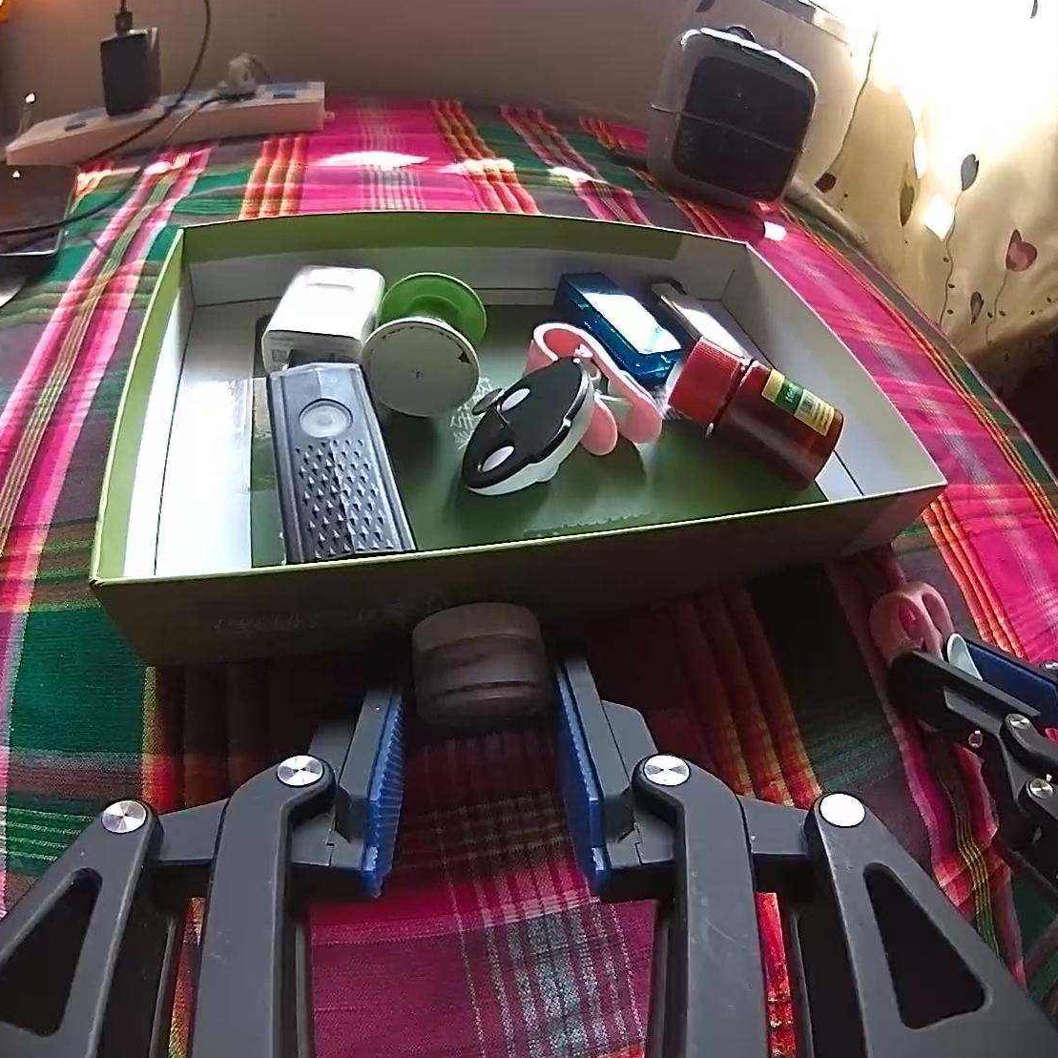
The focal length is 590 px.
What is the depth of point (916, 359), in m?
0.29
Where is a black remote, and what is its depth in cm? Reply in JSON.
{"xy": [335, 470], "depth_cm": 12.9}
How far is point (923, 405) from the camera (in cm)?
25.5
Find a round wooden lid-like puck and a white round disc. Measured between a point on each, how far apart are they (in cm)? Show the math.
Round wooden lid-like puck: at (478, 666), depth: about 10.5 cm
White round disc: at (421, 365), depth: about 16.1 cm
Gap in the image plane: about 7.1 cm
Depth gap = 16.1 - 10.5 = 5.6 cm
Straight-line distance = sqrt(gap in the image plane^2 + depth gap^2) = sqrt(7.1^2 + 5.6^2) = 9.0 cm
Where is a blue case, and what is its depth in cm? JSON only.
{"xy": [616, 327], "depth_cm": 20.0}
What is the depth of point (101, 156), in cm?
30.2
